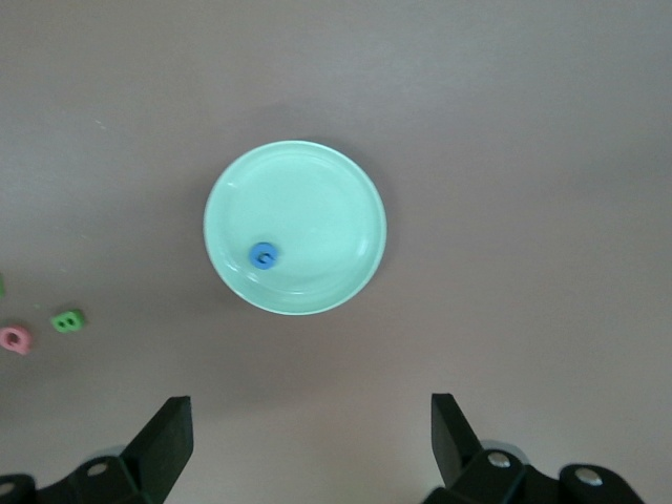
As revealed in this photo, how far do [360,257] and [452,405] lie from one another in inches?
13.46

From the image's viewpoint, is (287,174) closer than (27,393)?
Yes

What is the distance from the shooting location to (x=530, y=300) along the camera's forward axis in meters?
0.510

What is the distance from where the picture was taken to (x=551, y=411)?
1.849ft

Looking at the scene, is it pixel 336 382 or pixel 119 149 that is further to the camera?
pixel 336 382

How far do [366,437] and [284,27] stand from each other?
1.704 ft

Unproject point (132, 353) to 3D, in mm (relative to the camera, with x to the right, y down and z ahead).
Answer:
(-262, 127, 514)

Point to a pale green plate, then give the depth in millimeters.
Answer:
(295,227), 468 millimeters

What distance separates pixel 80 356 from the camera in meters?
0.514

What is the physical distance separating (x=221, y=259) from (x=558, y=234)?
39.8 cm

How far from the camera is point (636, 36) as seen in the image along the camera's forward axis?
0.422 m

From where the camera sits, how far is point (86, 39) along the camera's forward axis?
40.5 cm

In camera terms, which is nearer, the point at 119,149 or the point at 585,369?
the point at 119,149

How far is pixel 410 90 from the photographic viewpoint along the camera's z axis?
0.431 m

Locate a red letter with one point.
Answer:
(13, 338)

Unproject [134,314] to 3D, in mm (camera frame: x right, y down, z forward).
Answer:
(-251, 75, 498)

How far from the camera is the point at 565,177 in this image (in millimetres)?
464

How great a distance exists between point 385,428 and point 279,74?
47.1 cm

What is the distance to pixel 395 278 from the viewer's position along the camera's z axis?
1.625 ft
